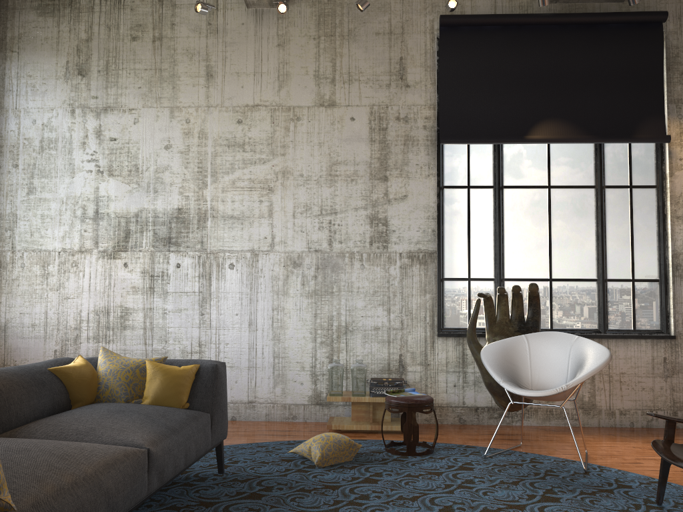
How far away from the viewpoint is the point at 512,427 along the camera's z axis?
623 cm

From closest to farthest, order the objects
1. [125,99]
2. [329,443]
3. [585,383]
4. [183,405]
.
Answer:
[183,405] → [329,443] → [585,383] → [125,99]

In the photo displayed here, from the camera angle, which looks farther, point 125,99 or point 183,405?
point 125,99

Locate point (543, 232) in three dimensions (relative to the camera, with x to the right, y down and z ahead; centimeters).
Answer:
(224, -47, 655)

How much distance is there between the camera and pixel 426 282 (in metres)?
6.47

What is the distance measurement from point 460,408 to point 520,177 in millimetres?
2636

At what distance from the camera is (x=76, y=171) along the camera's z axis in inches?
265

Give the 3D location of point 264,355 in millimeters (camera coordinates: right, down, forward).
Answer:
(-847, 879, 6499)

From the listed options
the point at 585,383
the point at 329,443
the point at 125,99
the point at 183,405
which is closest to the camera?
the point at 183,405

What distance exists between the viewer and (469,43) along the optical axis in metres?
6.59

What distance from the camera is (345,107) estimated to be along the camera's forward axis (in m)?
6.64

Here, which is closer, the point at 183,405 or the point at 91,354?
the point at 183,405

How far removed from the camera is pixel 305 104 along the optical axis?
263 inches

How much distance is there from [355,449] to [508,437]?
5.96ft

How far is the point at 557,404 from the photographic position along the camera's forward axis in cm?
632

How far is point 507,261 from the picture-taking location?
655 cm

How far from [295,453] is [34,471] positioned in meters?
2.71

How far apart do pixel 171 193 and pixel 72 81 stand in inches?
70.1

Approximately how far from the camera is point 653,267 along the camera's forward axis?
21.2 feet

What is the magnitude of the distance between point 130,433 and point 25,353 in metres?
4.32

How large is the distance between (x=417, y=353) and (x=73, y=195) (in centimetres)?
426

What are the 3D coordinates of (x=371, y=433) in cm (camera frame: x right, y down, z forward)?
(30, 156, 582)

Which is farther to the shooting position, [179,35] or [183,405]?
[179,35]
